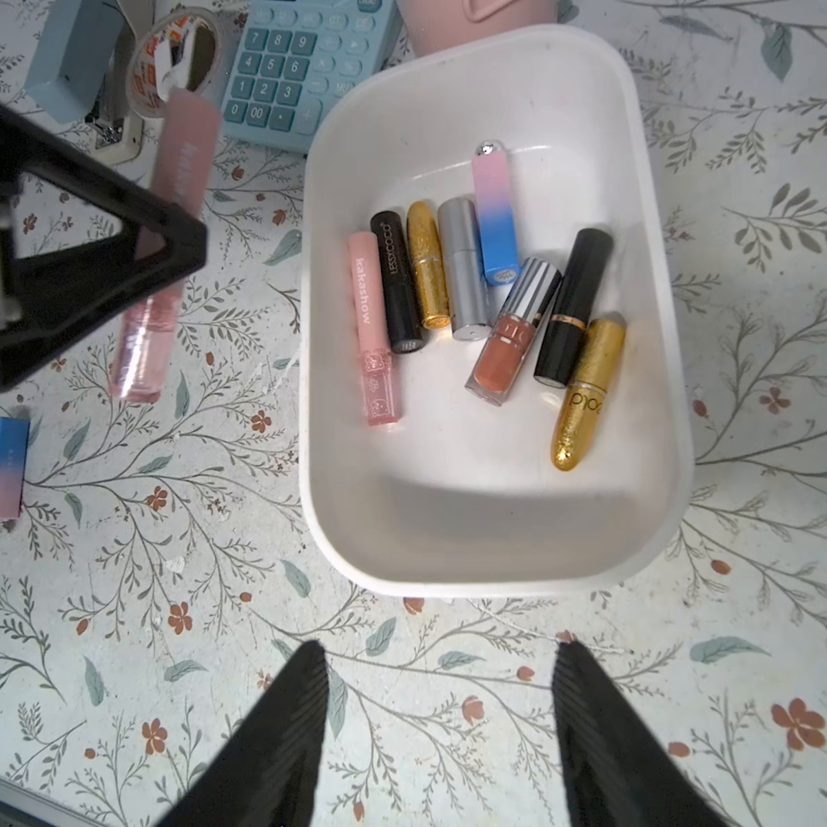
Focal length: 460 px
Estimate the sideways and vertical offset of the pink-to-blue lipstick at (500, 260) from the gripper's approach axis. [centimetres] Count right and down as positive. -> [+3, -4]
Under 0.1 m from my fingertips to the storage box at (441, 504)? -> No
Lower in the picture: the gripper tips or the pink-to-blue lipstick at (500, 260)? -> The gripper tips
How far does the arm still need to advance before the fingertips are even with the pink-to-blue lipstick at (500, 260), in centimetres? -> 20
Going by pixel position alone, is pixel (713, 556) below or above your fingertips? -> Above
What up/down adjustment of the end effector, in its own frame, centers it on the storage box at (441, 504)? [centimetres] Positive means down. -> +8
